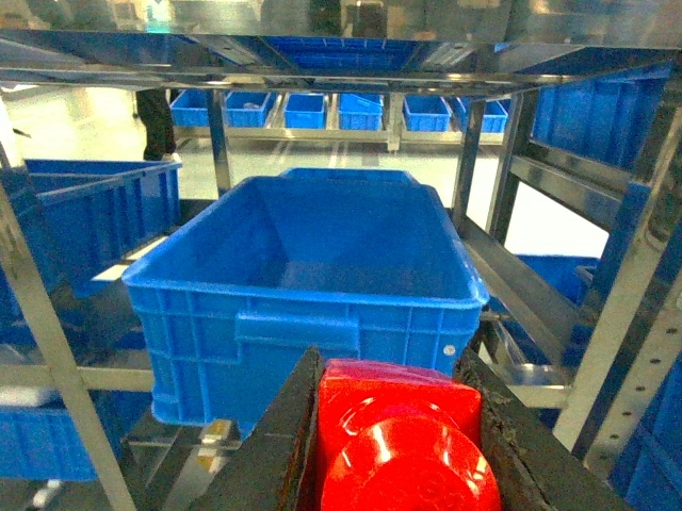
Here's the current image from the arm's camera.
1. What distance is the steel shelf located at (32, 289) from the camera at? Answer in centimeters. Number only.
47.2
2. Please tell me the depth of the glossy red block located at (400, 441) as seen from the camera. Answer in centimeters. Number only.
6.7
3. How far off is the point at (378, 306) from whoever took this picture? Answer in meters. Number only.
0.346
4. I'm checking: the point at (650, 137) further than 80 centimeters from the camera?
No
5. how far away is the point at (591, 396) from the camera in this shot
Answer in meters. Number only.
0.513
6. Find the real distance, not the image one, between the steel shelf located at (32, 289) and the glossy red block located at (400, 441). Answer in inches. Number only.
21.2
